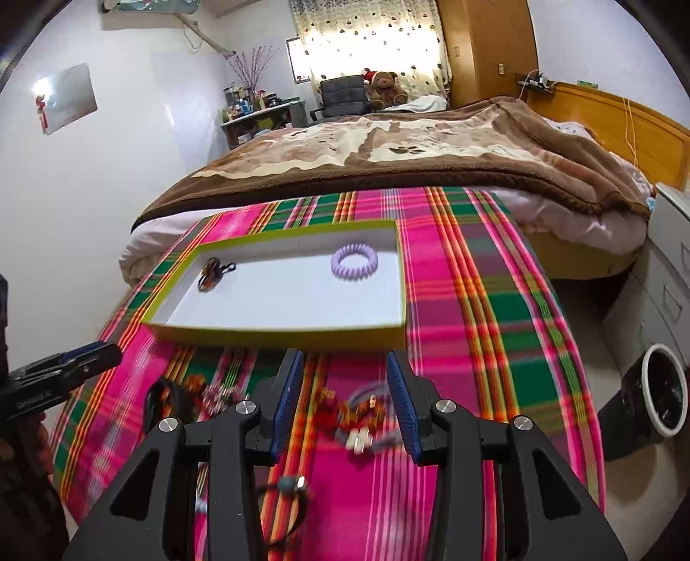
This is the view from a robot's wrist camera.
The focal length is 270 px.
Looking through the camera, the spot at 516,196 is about 45.5 cm away.
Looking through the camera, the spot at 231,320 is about 25.7 cm away.
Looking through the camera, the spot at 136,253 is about 64.9 cm away.
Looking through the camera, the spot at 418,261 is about 27.6 cm away.
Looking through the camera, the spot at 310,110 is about 223.2 cm away.
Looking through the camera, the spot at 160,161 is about 136.1 cm away.
